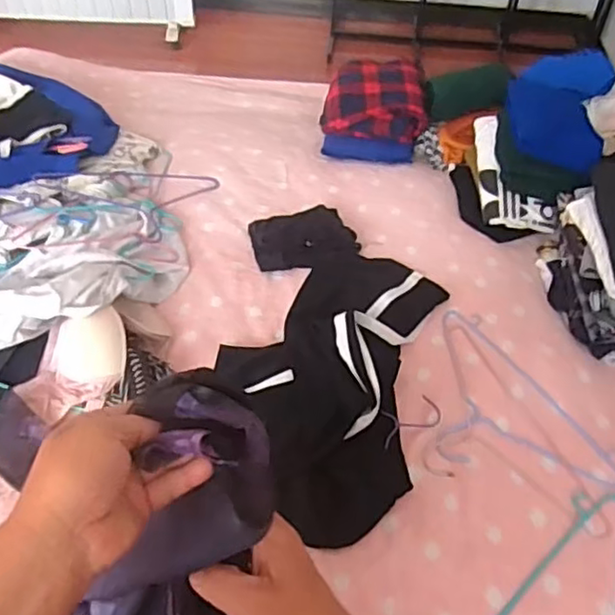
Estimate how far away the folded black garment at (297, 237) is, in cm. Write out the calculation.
Opposite edges: (254, 255), (354, 231)
Actual span ≈ 20.6 cm
Span in the image = sqrt((354 - 254)^2 + (255 - 231)^2) = 103 px
Focal length ≈ 640 px
Distance = focal length * actual span / span in the image = 640 * 20.6 / 103 = 128.0 cm
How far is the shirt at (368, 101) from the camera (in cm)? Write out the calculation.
Opposite edges: (320, 117), (428, 117)
Actual span ≈ 25.5 cm
Span in the image = 428 - 320 = 108 px
Distance = focal length * actual span / span in the image = 640 * 25.5 / 108 = 151.1 cm
